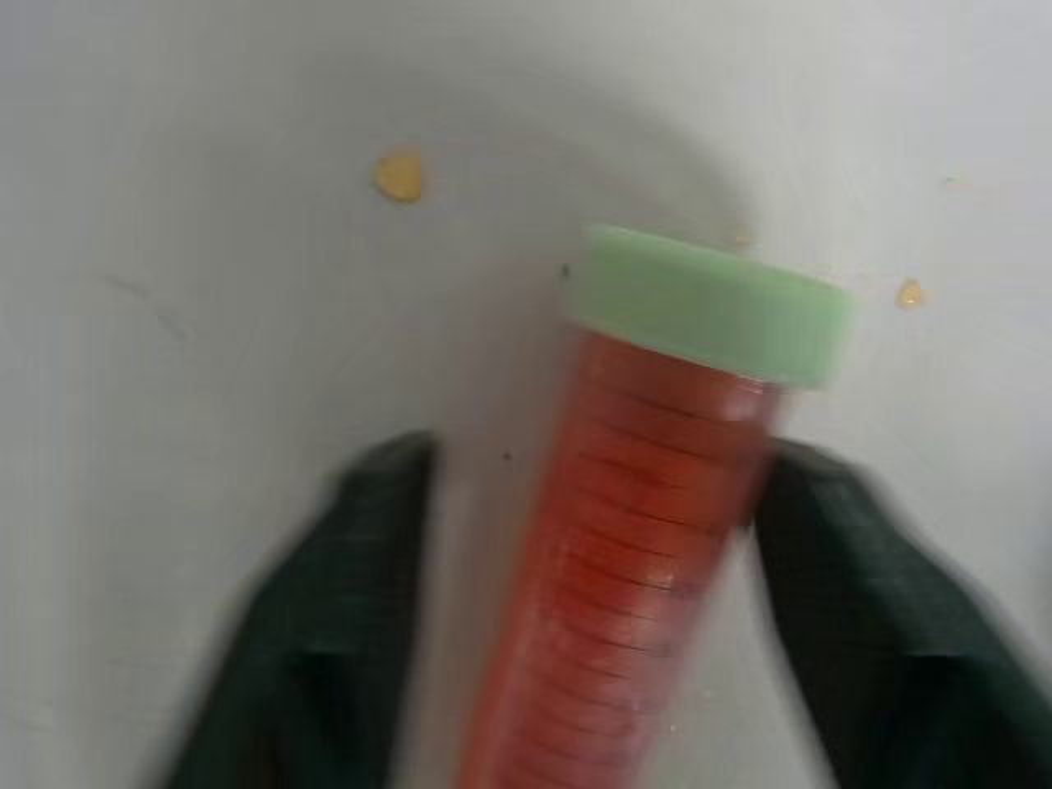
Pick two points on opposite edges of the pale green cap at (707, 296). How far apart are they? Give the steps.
True size ≈ 1.3 cm
Opposite edges: (689, 360), (720, 251)
Size in the image = √((720 - 689)² + (360 - 251)²) = 113 px
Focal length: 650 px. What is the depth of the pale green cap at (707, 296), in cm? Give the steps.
Distance = focal length · true size / size in the image = 650 · 1.3 / 113 = 7.5 cm
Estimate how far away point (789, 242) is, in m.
0.10
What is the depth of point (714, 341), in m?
0.08
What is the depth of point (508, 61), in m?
0.09
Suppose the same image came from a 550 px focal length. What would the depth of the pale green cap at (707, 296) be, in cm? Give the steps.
Distance = focal length · true size / size in the image = 550 · 1.3 / 113 = 6.3 cm
